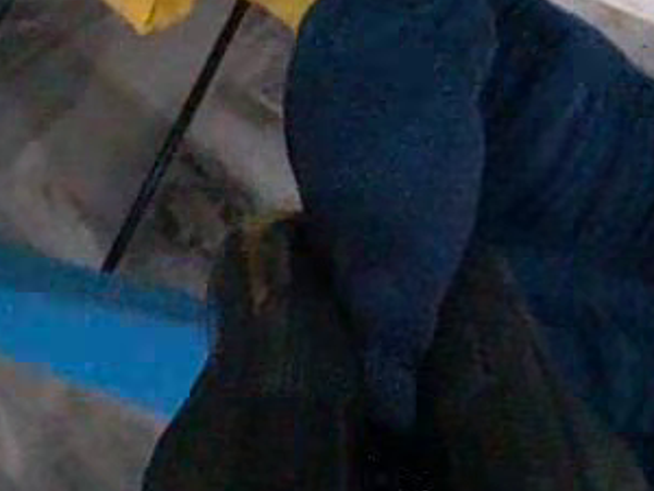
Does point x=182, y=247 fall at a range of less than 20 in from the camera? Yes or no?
No.
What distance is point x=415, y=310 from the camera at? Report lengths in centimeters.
7.1 cm.
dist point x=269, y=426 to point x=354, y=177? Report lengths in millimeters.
26 mm.
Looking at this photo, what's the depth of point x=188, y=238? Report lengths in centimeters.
119.2 cm.
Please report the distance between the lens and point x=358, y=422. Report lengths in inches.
2.6 in.
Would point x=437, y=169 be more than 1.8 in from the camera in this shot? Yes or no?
Yes.
